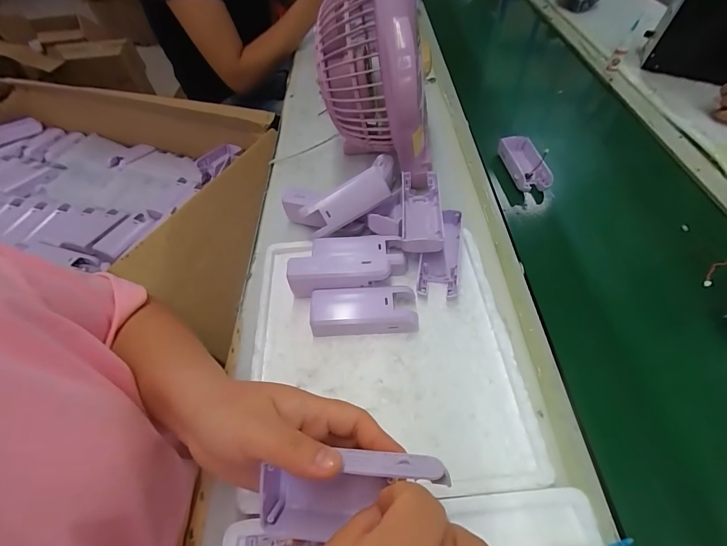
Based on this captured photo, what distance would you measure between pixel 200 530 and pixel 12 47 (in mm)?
2389

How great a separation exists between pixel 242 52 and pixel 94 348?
2.396 feet

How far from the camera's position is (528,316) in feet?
1.24

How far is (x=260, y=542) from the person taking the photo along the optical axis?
9.99 inches

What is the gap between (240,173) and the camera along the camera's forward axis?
553 millimetres

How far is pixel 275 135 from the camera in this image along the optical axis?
622mm

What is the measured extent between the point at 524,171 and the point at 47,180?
2.943ft

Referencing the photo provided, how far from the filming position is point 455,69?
64.15 inches

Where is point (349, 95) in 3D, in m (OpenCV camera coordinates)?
(-0.016, -0.206, 0.393)

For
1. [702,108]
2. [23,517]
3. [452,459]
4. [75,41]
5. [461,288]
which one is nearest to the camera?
[23,517]

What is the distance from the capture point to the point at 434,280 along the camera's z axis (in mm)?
388

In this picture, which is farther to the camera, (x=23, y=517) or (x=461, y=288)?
(x=461, y=288)

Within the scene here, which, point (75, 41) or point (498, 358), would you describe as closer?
point (498, 358)

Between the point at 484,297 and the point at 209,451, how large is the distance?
0.952 ft

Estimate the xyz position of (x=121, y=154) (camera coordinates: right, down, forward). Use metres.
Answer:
(-0.530, -0.258, 0.744)

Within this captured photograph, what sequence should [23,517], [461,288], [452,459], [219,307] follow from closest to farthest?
[23,517] → [452,459] → [461,288] → [219,307]

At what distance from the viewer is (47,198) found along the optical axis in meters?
0.65

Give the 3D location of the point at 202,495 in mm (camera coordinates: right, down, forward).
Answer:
(-137, 190, 290)

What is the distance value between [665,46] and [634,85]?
78mm

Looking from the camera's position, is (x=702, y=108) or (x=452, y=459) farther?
(x=702, y=108)

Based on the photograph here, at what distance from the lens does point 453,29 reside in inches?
53.68

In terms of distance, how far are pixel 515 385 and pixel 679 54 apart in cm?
77.0

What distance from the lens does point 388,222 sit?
39.7 centimetres
